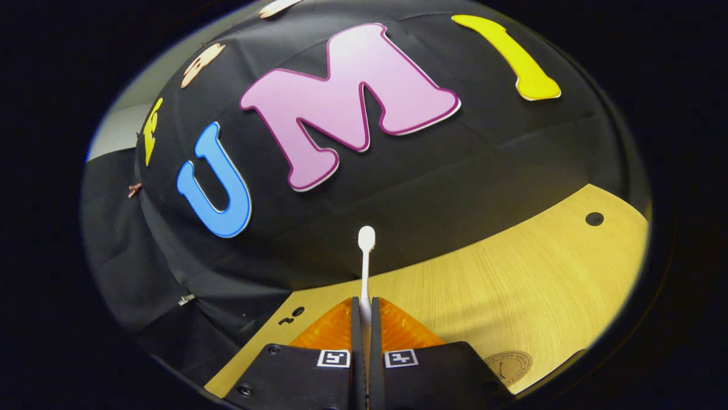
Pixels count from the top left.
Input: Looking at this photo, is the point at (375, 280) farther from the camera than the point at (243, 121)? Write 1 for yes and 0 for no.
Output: 1
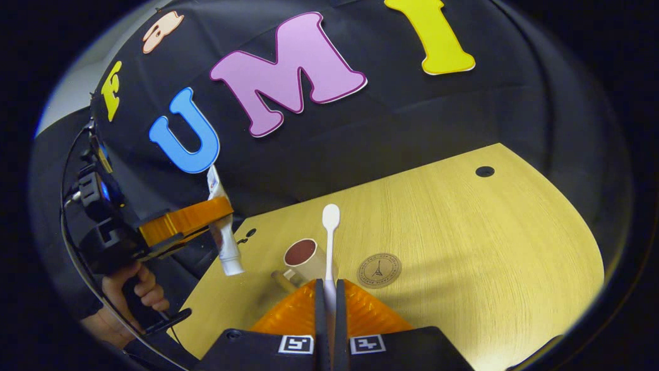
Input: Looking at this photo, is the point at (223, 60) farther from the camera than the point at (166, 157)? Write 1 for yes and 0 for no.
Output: 0
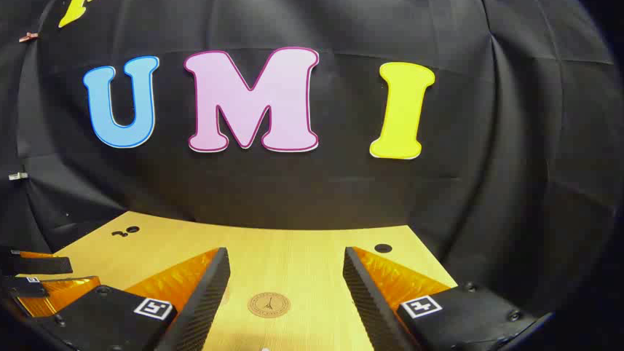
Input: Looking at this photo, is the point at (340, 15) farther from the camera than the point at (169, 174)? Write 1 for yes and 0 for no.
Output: 0
